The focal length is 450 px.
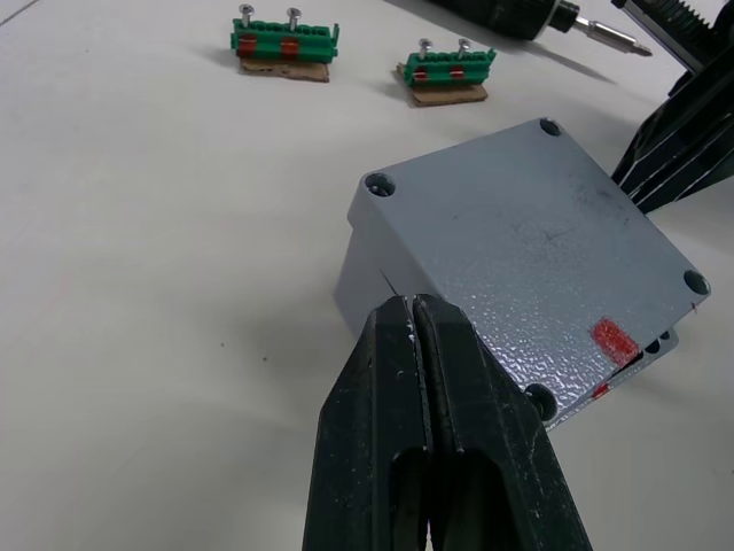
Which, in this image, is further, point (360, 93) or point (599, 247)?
point (360, 93)

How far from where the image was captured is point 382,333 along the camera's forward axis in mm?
77

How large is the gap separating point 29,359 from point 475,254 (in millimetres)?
123

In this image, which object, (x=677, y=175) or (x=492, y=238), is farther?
(x=677, y=175)

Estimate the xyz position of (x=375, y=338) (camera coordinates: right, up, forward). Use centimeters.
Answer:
(0.2, -1.1, 7.5)

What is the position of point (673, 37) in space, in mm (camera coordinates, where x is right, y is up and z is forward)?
(118, 90, 172)

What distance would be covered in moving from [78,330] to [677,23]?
234mm

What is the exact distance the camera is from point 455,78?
0.733 feet

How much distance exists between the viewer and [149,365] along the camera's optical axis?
0.129m

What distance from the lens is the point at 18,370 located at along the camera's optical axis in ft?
0.396

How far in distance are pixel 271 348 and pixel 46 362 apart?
0.201ft

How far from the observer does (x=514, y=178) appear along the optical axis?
0.131m

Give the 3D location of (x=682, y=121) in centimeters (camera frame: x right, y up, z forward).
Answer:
(10.3, 4.9, 14.5)

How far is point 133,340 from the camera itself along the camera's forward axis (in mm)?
132

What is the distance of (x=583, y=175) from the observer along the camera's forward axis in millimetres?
139

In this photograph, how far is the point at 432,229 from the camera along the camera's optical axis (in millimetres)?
115

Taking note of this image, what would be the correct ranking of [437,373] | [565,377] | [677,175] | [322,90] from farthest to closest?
1. [322,90]
2. [677,175]
3. [565,377]
4. [437,373]

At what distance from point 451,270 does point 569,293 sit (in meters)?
0.032

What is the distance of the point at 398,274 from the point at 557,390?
4.6 cm

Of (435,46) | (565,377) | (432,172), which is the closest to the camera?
(565,377)

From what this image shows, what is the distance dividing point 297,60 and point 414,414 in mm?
195

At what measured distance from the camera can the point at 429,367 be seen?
2.83 inches
